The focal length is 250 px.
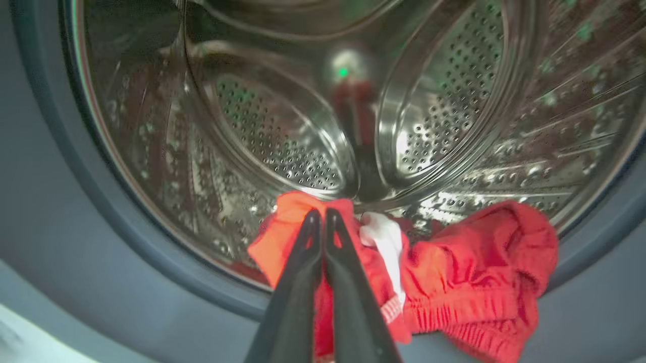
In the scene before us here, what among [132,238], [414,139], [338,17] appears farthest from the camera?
[414,139]

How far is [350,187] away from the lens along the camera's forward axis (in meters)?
0.486

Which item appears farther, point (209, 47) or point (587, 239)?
point (209, 47)

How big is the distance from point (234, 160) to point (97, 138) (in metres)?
0.304

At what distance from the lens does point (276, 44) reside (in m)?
0.354

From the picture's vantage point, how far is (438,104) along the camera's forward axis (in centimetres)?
40.9

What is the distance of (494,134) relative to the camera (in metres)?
0.399

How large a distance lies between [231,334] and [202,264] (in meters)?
0.058

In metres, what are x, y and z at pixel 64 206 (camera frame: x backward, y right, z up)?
(-0.119, -0.132, -0.007)

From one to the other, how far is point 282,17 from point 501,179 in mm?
394

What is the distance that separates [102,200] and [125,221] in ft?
0.067

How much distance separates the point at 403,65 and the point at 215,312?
390 millimetres

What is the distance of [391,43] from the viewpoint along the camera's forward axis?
1.131ft

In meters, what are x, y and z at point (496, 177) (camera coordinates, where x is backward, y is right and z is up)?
(-0.373, 0.269, 0.023)

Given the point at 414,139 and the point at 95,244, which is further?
the point at 414,139

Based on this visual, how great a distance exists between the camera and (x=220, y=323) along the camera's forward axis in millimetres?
176

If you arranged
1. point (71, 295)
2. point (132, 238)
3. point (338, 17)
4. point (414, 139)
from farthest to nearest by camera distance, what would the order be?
point (414, 139) → point (338, 17) → point (132, 238) → point (71, 295)

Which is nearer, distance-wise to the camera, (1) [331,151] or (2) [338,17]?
(2) [338,17]

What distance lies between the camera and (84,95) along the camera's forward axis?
0.127 metres

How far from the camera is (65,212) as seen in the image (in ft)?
0.391

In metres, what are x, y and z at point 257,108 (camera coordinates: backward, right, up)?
(-0.415, -0.112, 0.144)

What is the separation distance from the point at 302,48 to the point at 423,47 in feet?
0.588

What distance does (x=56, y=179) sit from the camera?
0.114m
